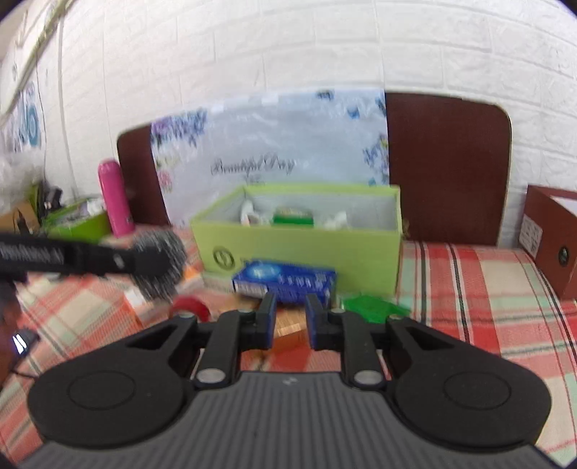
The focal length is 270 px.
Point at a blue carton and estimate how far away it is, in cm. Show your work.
Pixel: (291, 282)
Opposite edges: (234, 275), (334, 289)
Span in pixels = √((334 - 234)² + (289 - 275)²) = 101 px
Physical span ≈ 11.3 cm
Distance from the camera = focal length × physical span / span in pixels = 270 × 11.3 / 101 = 30.2 cm
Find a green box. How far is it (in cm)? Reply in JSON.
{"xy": [363, 256], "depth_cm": 28.3}
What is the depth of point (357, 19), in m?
0.316
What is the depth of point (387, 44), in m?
0.321
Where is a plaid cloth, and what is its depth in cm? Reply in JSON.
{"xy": [489, 298], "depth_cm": 25.6}
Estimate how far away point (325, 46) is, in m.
0.356
